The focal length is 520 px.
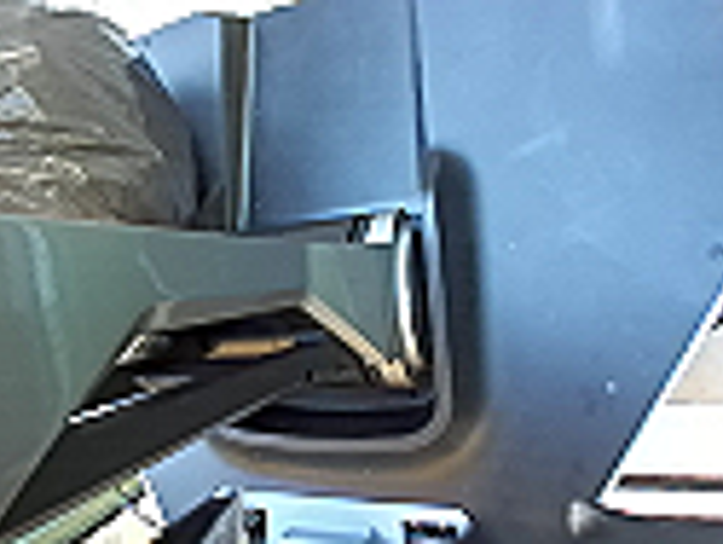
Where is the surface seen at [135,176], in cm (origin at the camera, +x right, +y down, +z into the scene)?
(-13.6, -5.8, 30.9)

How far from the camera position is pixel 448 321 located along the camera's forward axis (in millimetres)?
383

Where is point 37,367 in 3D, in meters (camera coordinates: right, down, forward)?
(-0.086, 0.025, 0.134)

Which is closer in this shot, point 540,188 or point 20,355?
point 20,355

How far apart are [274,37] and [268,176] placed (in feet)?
0.457

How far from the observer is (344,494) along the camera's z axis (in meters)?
0.408

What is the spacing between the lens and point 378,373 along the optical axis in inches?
13.18

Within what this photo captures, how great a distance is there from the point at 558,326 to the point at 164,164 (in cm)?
28.9

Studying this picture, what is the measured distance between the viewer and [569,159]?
38.2 centimetres

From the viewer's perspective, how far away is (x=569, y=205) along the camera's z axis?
14.90 inches

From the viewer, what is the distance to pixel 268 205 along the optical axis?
0.455 meters

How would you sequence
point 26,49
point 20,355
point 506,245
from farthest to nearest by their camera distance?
1. point 506,245
2. point 26,49
3. point 20,355

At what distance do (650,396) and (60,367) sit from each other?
351 millimetres

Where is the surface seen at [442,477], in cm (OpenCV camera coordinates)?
(5.8, 15.0, 38.3)

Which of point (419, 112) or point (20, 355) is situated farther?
point (419, 112)

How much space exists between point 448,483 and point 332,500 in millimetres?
93

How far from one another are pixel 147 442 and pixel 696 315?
342mm

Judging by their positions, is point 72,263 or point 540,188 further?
point 540,188

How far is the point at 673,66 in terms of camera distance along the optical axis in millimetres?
369

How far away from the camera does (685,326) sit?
0.353 metres

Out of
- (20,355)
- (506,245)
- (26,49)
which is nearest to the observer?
(20,355)

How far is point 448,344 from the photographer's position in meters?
0.378

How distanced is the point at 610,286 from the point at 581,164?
3.48 inches
